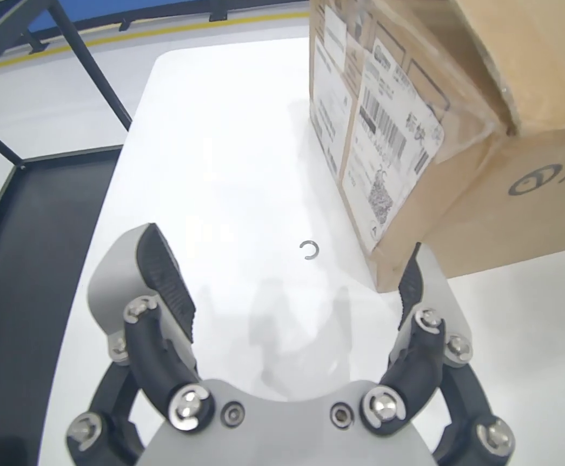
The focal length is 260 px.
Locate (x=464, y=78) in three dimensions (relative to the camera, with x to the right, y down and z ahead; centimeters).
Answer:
(6.4, -5.5, 8.6)

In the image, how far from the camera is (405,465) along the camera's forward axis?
48 mm

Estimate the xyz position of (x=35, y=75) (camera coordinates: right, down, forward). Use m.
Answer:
(-1.750, -1.114, 1.719)

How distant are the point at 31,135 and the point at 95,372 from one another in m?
1.836

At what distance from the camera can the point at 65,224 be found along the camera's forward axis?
57.2cm

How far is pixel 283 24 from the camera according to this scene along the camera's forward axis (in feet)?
5.799

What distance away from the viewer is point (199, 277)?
0.229 m

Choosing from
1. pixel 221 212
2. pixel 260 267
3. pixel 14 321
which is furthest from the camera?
pixel 14 321

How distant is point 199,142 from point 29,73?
2.480 meters

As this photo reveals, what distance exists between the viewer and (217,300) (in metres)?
0.217

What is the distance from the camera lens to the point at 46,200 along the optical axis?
0.612 m

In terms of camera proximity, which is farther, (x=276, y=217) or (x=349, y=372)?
(x=276, y=217)

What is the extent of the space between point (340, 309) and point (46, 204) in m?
0.742

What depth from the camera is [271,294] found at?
0.217 m

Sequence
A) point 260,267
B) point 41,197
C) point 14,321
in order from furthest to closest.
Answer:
point 41,197 > point 14,321 > point 260,267

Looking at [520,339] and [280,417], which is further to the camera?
[520,339]

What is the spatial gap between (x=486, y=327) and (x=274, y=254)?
178 mm

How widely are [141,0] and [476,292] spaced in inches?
106.03

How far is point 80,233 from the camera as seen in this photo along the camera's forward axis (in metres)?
0.557

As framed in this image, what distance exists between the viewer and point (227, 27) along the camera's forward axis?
180.9 centimetres

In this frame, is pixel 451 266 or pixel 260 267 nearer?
pixel 451 266

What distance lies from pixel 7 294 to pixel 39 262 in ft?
0.263

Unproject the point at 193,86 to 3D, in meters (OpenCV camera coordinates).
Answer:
(-0.130, -0.213, 0.371)
